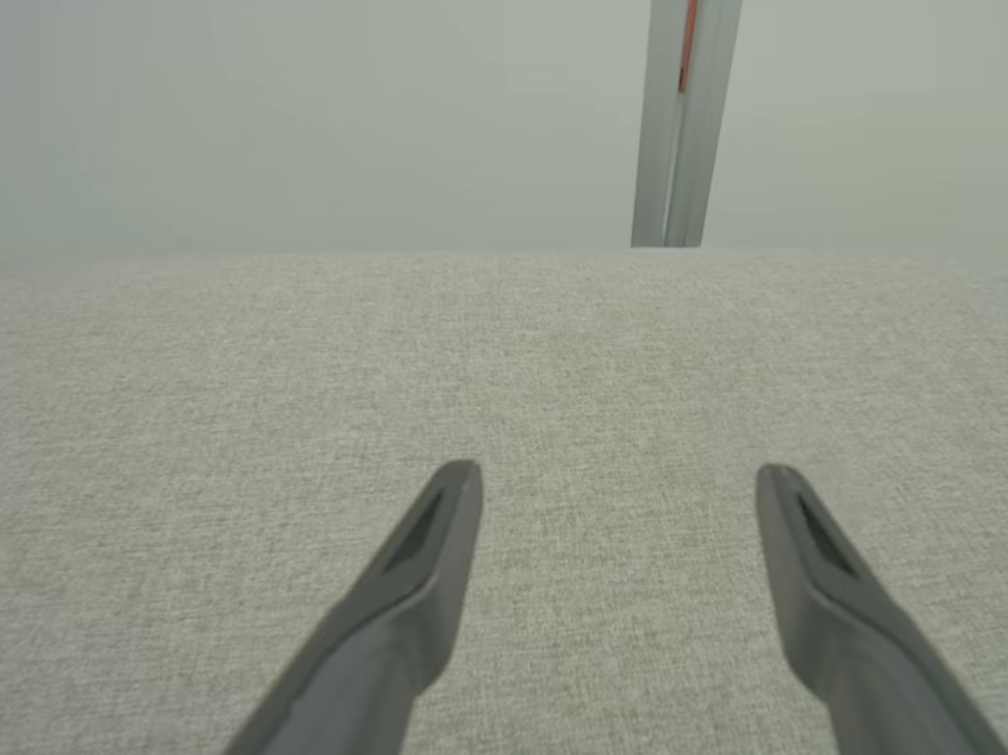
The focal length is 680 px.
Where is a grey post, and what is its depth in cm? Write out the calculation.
Pixel: (685, 108)
Edges: (641, 99), (723, 111)
Apparent size = sqrt((723 - 641)^2 + (111 - 99)^2) = 83 px
Real size ≈ 7.8 cm
Depth = focal length * real size / apparent size = 680 * 7.8 / 83 = 63.9 cm
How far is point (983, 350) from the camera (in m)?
0.293
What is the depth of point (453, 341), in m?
0.274
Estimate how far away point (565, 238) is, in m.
0.680
